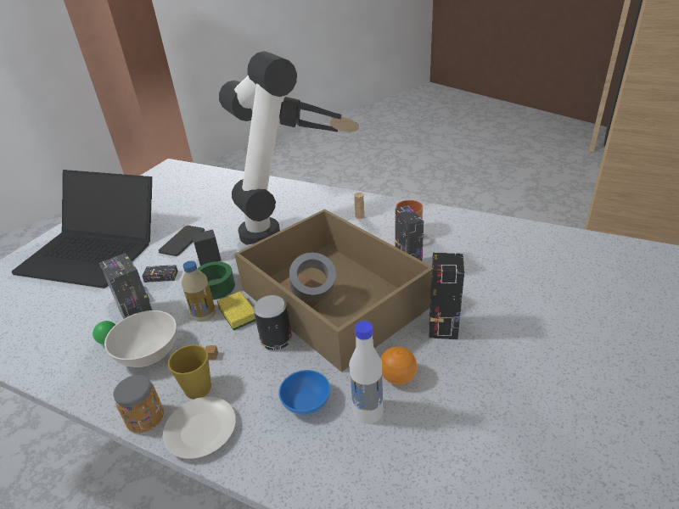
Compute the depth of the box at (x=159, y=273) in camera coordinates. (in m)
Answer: Approx. 1.39m
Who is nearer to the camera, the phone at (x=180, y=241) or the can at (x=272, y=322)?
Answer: The can
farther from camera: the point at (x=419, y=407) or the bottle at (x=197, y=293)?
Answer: The bottle at (x=197, y=293)
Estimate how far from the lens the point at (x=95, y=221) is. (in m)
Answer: Approx. 1.59m
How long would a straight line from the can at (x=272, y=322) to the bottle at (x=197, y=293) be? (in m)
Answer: Approx. 0.23m
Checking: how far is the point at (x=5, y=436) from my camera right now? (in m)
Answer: Approx. 1.98m
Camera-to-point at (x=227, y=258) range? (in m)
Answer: Approx. 1.47m
